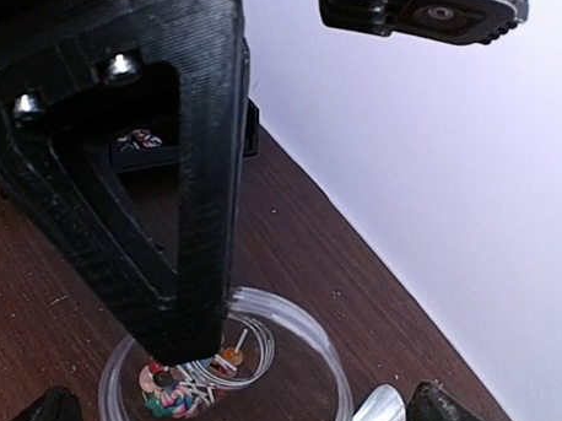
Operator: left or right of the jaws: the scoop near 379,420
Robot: Right
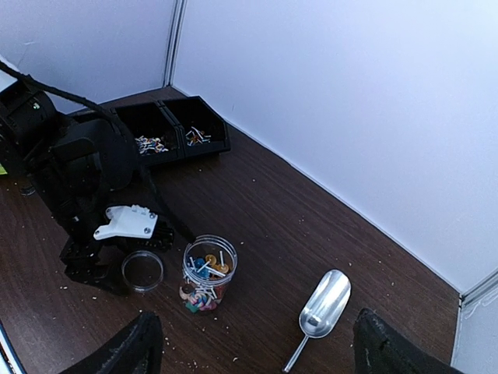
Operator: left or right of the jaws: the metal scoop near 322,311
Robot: Right
